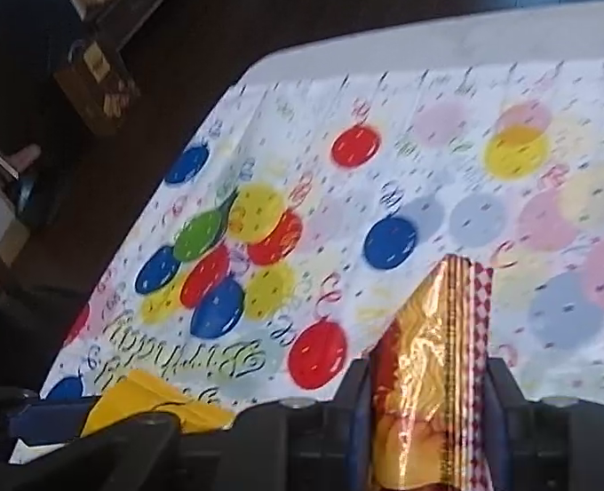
How far does the spot at pixel (267, 183) lie from the point of view of this shot?
(A) 1.04 m
(B) 0.52 m
(C) 0.26 m
B
Is the spot at pixel (190, 38) more than 5 m from where the picture was taken?
(A) Yes
(B) No
B
At what distance from the camera does the spot at pixel (321, 426) appear?
(A) 0.20 m
(B) 0.05 m
(C) 0.10 m
C
Who's farther from the camera here, the spot at pixel (3, 30) or the spot at pixel (116, 285)?
(A) the spot at pixel (116, 285)
(B) the spot at pixel (3, 30)
B
What is the depth value of the spot at pixel (74, 83)?
(A) 4.72 m
(B) 2.24 m
(C) 9.94 m
B
Report the point-to-point distance between the spot at pixel (267, 183) and the spot at pixel (13, 298).
(A) 0.13 m
(B) 0.90 m
(C) 0.47 m
(D) 0.25 m
B
Give me the range from the camera to the spot at pixel (13, 298).
(A) 1.22 m
(B) 4.14 m
(C) 0.66 m
(D) 2.25 m
A
Report the point-to-point distance between the spot at pixel (74, 83) and the spot at pixel (321, 426).
(A) 2.37 m
(B) 1.48 m
A
